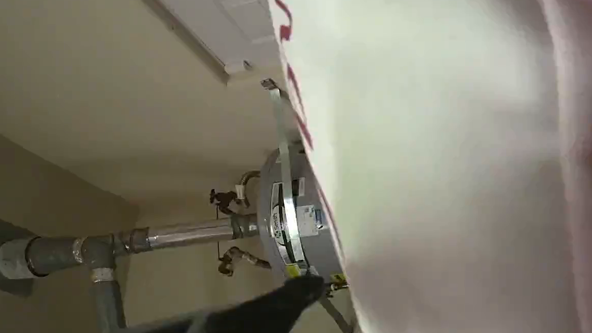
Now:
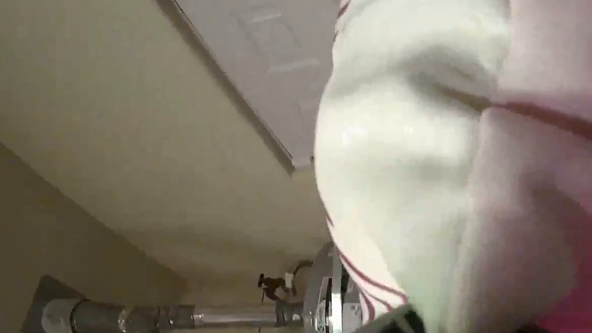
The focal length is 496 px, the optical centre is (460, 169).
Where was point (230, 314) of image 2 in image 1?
[186, 232]
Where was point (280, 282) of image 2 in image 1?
[232, 195]
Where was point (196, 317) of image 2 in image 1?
[151, 239]
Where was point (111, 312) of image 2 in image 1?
[65, 245]
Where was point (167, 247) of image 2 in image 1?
[112, 174]
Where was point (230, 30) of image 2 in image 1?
out of view
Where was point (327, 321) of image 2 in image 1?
[282, 226]
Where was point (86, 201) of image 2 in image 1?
[22, 137]
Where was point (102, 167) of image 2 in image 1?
[32, 98]
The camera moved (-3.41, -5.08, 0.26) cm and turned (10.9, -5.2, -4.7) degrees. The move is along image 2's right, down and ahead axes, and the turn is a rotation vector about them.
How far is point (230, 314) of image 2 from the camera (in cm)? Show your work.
Match in image 1: (186, 232)
Lens distortion: too large to triangulate
Depth ≈ 207.3 cm
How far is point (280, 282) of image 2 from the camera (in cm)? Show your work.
Match in image 1: (232, 195)
Lens distortion: too large to triangulate
Depth ≈ 232.5 cm
